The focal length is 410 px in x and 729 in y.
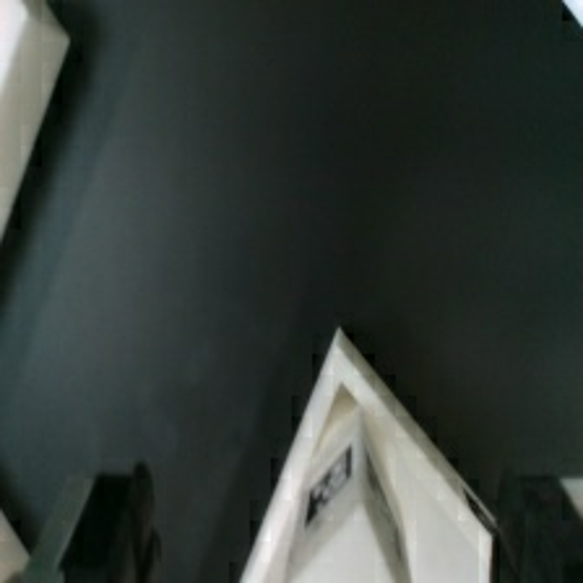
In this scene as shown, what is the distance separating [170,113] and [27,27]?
0.225 feet

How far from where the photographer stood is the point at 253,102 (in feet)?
0.695

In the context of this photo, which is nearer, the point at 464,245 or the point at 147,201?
the point at 464,245

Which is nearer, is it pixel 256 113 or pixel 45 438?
pixel 256 113

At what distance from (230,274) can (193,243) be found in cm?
2.2

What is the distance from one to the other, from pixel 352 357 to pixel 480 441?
66 millimetres

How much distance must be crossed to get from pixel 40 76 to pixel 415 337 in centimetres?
20.5

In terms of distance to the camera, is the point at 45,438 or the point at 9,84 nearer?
the point at 9,84

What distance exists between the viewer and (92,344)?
0.230 m

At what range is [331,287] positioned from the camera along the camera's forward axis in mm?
210

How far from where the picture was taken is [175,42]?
216 millimetres

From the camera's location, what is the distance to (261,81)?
8.29 inches

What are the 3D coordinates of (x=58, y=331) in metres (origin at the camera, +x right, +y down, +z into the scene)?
(-0.134, 0.014, 0.233)

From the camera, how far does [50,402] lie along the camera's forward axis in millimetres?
236

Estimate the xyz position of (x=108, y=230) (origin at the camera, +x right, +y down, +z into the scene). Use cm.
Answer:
(-10.3, -1.7, 22.6)

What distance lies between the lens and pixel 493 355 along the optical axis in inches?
7.87

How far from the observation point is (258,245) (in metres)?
0.215

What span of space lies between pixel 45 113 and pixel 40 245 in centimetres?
4.2

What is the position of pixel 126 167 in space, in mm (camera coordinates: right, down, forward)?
(-92, -36, 223)

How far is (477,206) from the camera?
19.8cm

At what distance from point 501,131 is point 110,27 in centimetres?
20.1
